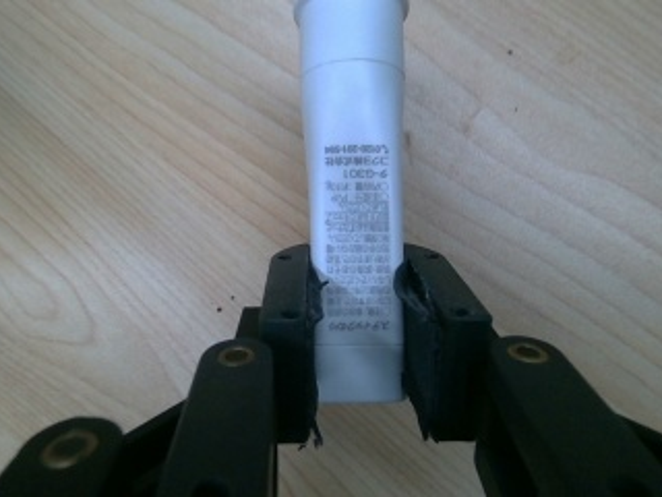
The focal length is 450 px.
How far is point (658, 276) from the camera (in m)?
0.123
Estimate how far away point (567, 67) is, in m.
0.131
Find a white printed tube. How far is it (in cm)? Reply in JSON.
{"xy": [350, 27], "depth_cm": 7.4}
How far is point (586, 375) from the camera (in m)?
0.122
